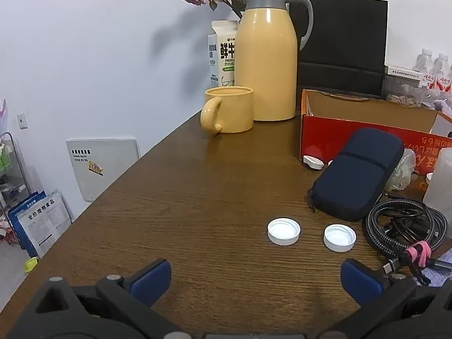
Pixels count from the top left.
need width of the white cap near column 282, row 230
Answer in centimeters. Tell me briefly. The white cap near column 282, row 230 measures 3.0 cm across.
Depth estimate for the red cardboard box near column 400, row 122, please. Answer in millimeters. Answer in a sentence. The camera sees the red cardboard box near column 400, row 122 at a depth of 527 mm.
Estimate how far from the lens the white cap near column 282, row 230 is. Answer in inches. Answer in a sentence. In this image, the depth of the white cap near column 282, row 230 is roughly 9.6 in.
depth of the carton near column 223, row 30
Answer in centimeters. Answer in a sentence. The distance from the camera to the carton near column 223, row 30 is 54.6 cm.
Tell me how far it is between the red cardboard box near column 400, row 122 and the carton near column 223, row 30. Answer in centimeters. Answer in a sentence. distance from the red cardboard box near column 400, row 122 to the carton near column 223, row 30 is roughly 46.5 cm
